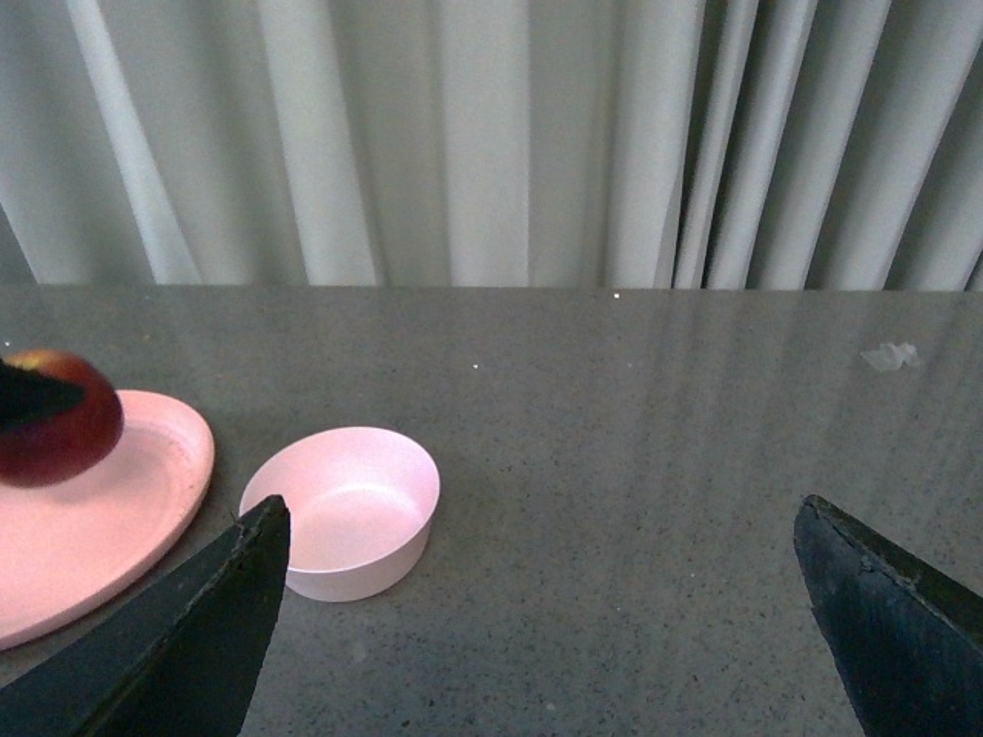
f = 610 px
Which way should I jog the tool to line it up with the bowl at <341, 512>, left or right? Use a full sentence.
The bowl at <341, 512> is positioned to the gripper's left.
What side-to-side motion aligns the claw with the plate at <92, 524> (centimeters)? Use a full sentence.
Compared with the fingertips, the plate at <92, 524> sits off to the side by 27.9 centimeters to the left.
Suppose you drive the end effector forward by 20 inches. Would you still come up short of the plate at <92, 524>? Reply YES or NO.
NO
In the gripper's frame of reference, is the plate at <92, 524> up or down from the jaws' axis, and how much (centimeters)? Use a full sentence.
The gripper's vertical error to the plate at <92, 524>, expressed in its own frame, is 22.2 centimeters down.
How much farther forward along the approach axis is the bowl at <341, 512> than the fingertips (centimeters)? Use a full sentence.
Along the gripper's pointing direction, the bowl at <341, 512> lies ahead of the fingertips by 23.8 centimeters.
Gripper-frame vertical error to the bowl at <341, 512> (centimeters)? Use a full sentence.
The up/down offset of the bowl at <341, 512> from the tool axis, in gripper coordinates, is 22.0 centimeters down.
